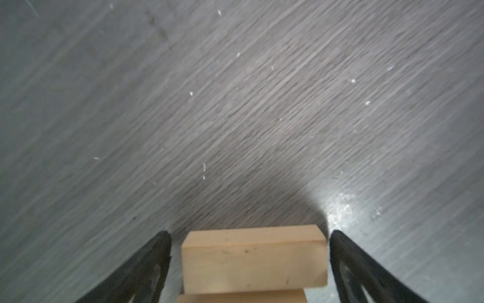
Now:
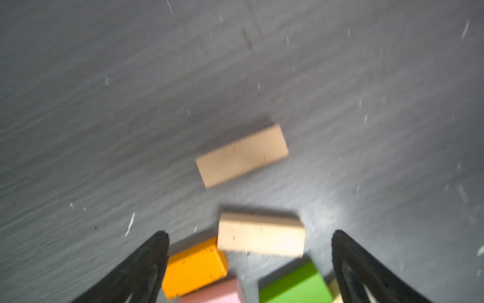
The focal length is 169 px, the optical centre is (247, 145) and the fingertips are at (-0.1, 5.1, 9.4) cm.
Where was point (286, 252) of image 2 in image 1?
out of view
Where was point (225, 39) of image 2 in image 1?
[124, 35]
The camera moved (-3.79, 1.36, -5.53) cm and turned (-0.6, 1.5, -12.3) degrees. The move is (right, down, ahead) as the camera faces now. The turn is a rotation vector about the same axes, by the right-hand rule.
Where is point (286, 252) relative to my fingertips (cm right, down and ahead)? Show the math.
Match in image 1: out of view, so can't triangulate
Depth: about 14.6 cm
Right of the camera: about 3.3 cm
Down from the camera: about 8.7 cm
Offset = (right, down, depth) - fingertips = (3.3, 8.7, 14.6) - (-0.1, 5.1, 9.4) = (3.4, 3.6, 5.2) cm
Between the fingers? no
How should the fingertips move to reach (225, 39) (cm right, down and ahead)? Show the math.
Match in image 1: (124, 35)
Lens distortion: small
Corrected for the turn = (124, 35) rotated by (0.6, -1.5, 12.3) degrees = (144, 6)
Shift in x = 144 - 225 = -81 px
Pixels from centre = 144 - 247 = -103 px
Depth = (focal length * move right - pixels from centre * move ahead) / shift = (169 * (-3.79) - (-103) * (-5.53)) / (-81) = (-640.51 - 569.59) / (-81) = -1210.1 / (-81) = 14.9 cm
Right of the camera: about -2.0 cm
Down from the camera: about -8.7 cm
Offset = (right, down, depth) - fingertips = (-2.0, -8.7, 14.9) - (-0.1, 5.1, 9.4) = (-1.9, -13.8, 5.5) cm
Between the fingers? no
